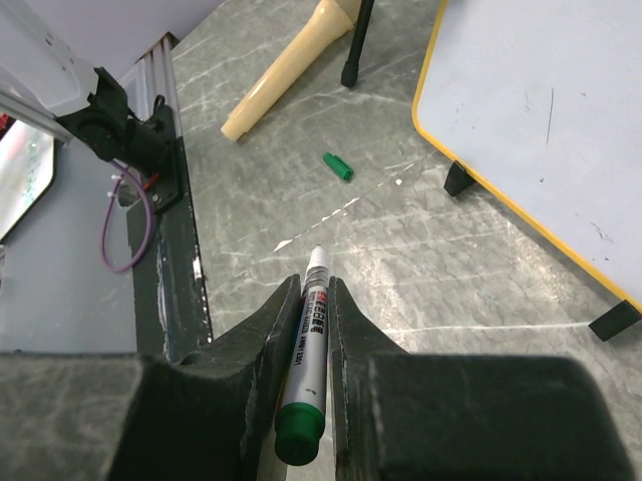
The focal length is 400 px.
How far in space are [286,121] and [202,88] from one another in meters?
0.21

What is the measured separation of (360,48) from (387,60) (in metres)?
0.04

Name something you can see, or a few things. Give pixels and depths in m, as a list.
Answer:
- marker (313,340): 0.110 m
- table (271,190): 0.461 m

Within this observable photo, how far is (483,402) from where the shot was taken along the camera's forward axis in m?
0.03

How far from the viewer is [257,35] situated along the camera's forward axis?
585mm

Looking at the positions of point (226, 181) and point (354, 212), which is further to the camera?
point (226, 181)

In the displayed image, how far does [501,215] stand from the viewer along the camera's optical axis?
31.7cm

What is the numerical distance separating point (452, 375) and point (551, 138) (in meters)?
0.27

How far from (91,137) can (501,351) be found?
513 mm

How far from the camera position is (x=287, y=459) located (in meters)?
0.08

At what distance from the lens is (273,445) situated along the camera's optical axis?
3.28 inches

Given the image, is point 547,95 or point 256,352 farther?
point 547,95

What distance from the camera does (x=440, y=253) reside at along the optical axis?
333mm

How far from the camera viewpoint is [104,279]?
1.882ft

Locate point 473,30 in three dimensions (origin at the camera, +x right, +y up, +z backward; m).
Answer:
(0.103, 0.147, -0.277)

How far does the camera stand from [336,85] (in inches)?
18.23

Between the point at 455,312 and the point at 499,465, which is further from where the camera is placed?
the point at 455,312

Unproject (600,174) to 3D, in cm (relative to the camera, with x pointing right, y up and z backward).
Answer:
(16.1, 3.8, -23.1)
